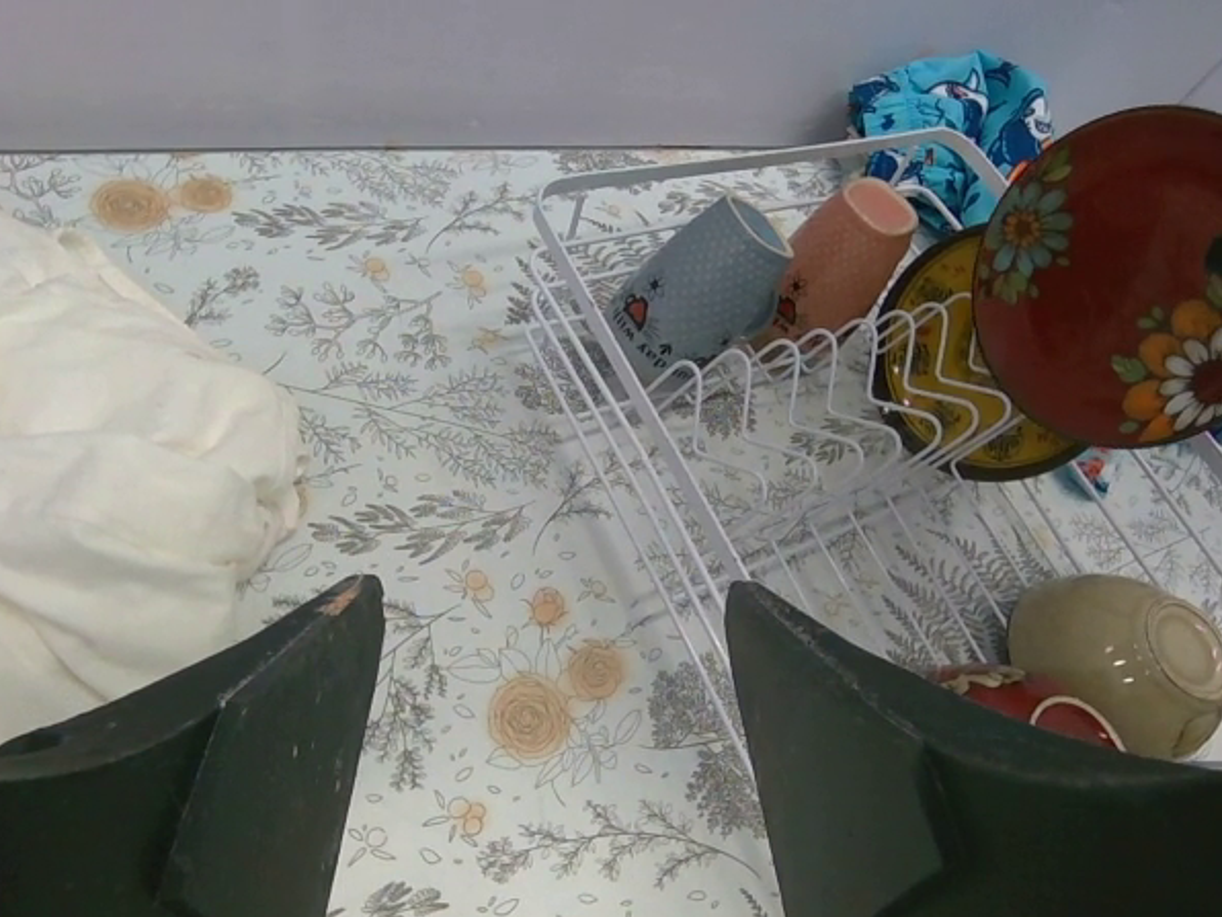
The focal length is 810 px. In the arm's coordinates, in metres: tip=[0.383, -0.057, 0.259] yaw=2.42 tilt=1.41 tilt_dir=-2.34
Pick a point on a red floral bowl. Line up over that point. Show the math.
Red floral bowl: at (1024, 696)
Where the gripper would land: (410, 804)
Offset right in the picture: about 0.259 m
Offset up in the picture: about 0.044 m
Picture right, in the arm's axes = (cos(yaw), sin(yaw)) = (cos(2.42), sin(2.42)) = (-0.751, 0.661)
Picture up, in the arm's axes = (-sin(yaw), cos(yaw)) = (-0.661, -0.751)
Move = offset right * picture right + offset up * picture up = 0.259 * (-0.751, 0.661) + 0.044 * (-0.661, -0.751) = (-0.224, 0.138) m
New position = tip + move = (0.383, -0.057) + (-0.224, 0.138) = (0.159, 0.081) m
Distance to move = sqrt((-0.224)^2 + 0.138^2) = 0.263 m
Lined up before moving (within 0.02 m)? 0.263 >= 0.02, so no
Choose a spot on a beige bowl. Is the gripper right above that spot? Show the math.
Beige bowl: at (1134, 651)
Where the gripper would land: (410, 804)
Offset right in the picture: about 0.341 m
Offset up in the picture: about 0.075 m
Picture right, in the arm's axes = (cos(yaw), sin(yaw)) = (cos(2.42), sin(2.42)) = (-0.751, 0.661)
Picture up, in the arm's axes = (-sin(yaw), cos(yaw)) = (-0.661, -0.751)
Move = offset right * picture right + offset up * picture up = 0.341 * (-0.751, 0.661) + 0.075 * (-0.661, -0.751) = (-0.306, 0.169) m
New position = tip + move = (0.383, -0.057) + (-0.306, 0.169) = (0.077, 0.112) m
Distance to move = sqrt((-0.306)^2 + 0.169^2) = 0.350 m
Lined up (within 0.02 m)? 0.350 >= 0.02, so no
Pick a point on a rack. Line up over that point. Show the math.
Rack: at (755, 466)
Where the gripper would land: (410, 804)
Offset right in the picture: about 0.184 m
Offset up in the picture: about 0.199 m
Picture right, in the arm's axes = (cos(yaw), sin(yaw)) = (cos(2.42), sin(2.42)) = (-0.751, 0.661)
Picture up, in the arm's axes = (-sin(yaw), cos(yaw)) = (-0.661, -0.751)
Move = offset right * picture right + offset up * picture up = 0.184 * (-0.751, 0.661) + 0.199 * (-0.661, -0.751) = (-0.270, -0.028) m
New position = tip + move = (0.383, -0.057) + (-0.270, -0.028) = (0.113, -0.085) m
Distance to move = sqrt((-0.270)^2 + (-0.028)^2) = 0.271 m
Lined up before moving (within 0.02 m)? 0.271 >= 0.02, so no
